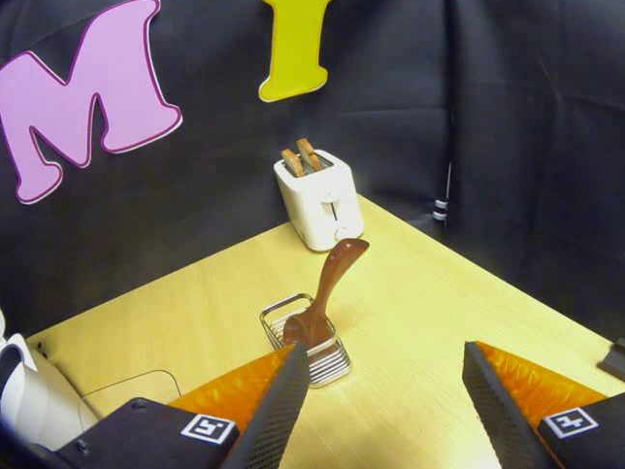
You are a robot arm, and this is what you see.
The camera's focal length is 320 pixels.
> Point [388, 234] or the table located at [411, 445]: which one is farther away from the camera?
Point [388, 234].
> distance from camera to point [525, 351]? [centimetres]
30.4 centimetres.
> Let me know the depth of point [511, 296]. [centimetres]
38.5 centimetres.
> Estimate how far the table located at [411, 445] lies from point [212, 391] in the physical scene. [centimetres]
28.2 centimetres.
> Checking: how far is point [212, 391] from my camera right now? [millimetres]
105 millimetres.
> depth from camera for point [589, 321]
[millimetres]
483 millimetres.
